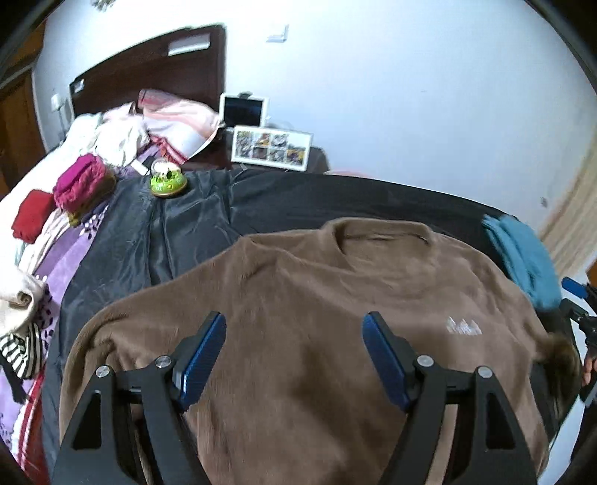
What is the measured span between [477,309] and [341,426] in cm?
26.9

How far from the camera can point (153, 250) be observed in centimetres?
28.2

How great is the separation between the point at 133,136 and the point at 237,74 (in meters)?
0.61

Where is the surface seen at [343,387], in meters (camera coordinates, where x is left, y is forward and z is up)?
(-0.047, 0.192, -0.129)

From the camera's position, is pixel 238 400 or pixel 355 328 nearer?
pixel 238 400

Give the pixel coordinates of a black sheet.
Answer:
(336, 198)

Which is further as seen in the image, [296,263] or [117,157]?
[117,157]

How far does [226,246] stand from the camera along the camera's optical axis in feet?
1.00

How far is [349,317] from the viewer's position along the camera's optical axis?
0.801ft

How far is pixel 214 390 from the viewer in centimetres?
17.3

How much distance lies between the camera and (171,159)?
816mm

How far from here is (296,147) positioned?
29.68 inches

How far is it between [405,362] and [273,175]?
417mm

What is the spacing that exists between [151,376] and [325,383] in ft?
0.57

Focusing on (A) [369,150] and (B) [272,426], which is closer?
(B) [272,426]

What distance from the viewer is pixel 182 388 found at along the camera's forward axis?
61mm

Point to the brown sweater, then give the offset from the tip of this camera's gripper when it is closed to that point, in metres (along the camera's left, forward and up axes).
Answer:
(317, 299), offset (-0.026, 0.124, -0.016)

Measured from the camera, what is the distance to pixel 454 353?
21.8 centimetres

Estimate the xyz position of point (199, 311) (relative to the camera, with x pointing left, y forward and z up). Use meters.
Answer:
(0.101, 0.223, -0.061)
